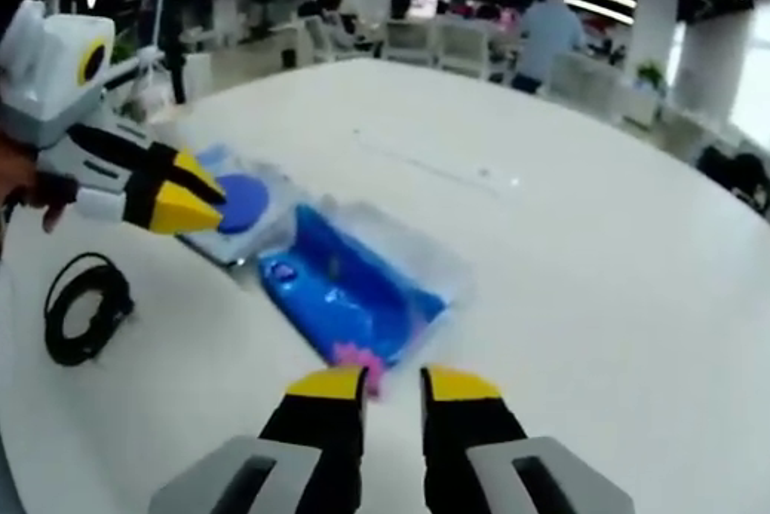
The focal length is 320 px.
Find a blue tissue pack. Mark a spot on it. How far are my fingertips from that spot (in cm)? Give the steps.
Where the fingertips would meet: pixel (413, 356), depth ~ 12.8 cm
Blue tissue pack: pixel (341, 296), depth ~ 20.5 cm
Forward = object depth - fingertip depth = 20.5 - 12.8 = 7.7 cm
Right of the fingertips ~ -4.2 cm
Down from the fingertips ~ -1.0 cm
Distance = sqrt(forward**2 + right**2 + down**2) = sqrt(7.7**2 + (-4.2)**2 + (-1.0)**2) = 8.8 cm
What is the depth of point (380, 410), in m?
0.158
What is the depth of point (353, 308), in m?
0.198
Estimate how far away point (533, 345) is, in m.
0.192
